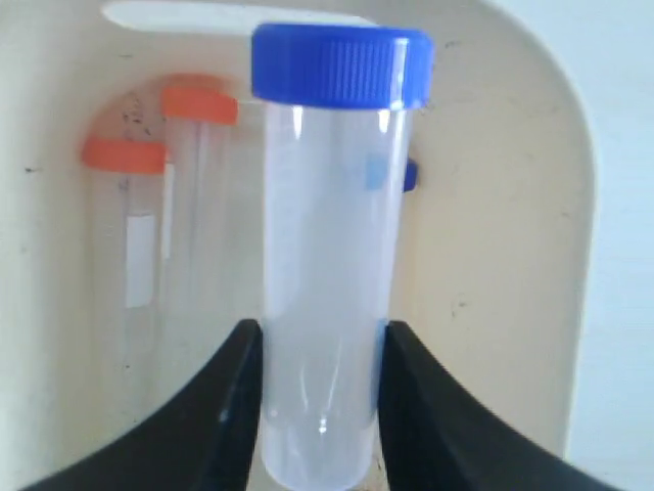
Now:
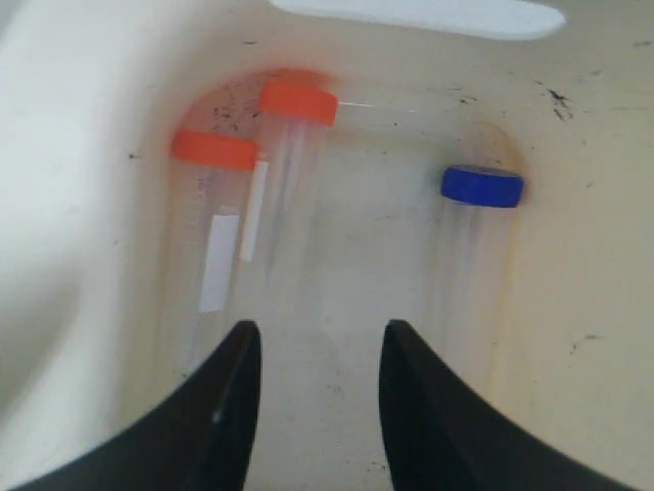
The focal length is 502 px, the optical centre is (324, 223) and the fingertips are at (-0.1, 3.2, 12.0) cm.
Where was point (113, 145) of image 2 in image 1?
[5, 163]
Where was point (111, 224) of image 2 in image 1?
[16, 234]
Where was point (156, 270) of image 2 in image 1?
[79, 271]
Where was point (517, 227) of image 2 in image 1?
[415, 208]
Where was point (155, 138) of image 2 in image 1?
[56, 151]
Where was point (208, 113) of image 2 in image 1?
[118, 118]
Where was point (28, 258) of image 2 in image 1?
out of view
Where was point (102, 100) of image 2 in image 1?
out of view
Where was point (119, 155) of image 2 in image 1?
[11, 172]
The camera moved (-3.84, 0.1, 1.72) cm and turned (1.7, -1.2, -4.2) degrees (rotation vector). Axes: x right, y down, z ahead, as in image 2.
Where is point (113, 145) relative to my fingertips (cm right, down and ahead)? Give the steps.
Same point in image 1: (5, 163)
Lens distortion: small
Corrected for the turn = (5, 163) rotated by (-1.7, 1.2, 4.2) degrees = (25, 156)
Parallax in x = 25 − 113 = -88 px
Pixels from centre = 25 − 324 = -299 px
Depth = (focal length × move right − pixels from centre × move ahead) ÷ parallax = (502 × (-3.84) − (-299) × 1.72) ÷ (-88) = (-1927.68 − (-514.28)) ÷ (-88) = -1413.4 ÷ (-88) = 16.1 cm
Right of the camera = (x − centre x) × depth ÷ focal length = (113 − 324) × 16.1 ÷ 502 = -6.8 cm
Down from the camera = (y − centre y) × depth ÷ focal length = (145 − 223) × 16.1 ÷ 502 = -2.5 cm
From the fingertips = (right, down, depth) − fingertips = (-6.8, -2.5, 16.1) − (-0.1, 3.2, 12.0) = (-6.7, -5.7, 4.1) cm
Between the fingers? no
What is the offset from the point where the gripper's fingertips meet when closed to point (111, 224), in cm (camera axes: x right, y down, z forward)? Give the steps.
Same point in image 1: (16, 234)
Lens distortion: small
Corrected for the turn = (16, 234) rotated by (-1.7, 1.2, 4.2) degrees = (30, 227)
Parallax in x = 30 − 111 = -81 px
Pixels from centre = 30 − 324 = -294 px
Depth = (focal length × move right − pixels from centre × move ahead) ÷ parallax = (502 × (-3.84) − (-294) × 1.72) ÷ (-81) = (-1927.68 − (-505.68)) ÷ (-81) = -1422 ÷ (-81) = 17.6 cm
Right of the camera = (x − centre x) × depth ÷ focal length = (111 − 324) × 17.6 ÷ 502 = -7.5 cm
Down from the camera = (y − centre y) × depth ÷ focal length = (224 − 223) × 17.6 ÷ 502 = 0.0 cm
From the fingertips = (right, down, depth) − fingertips = (-7.5, 0.0, 17.6) − (-0.1, 3.2, 12.0) = (-7.4, -3.2, 5.6) cm
Between the fingers? no
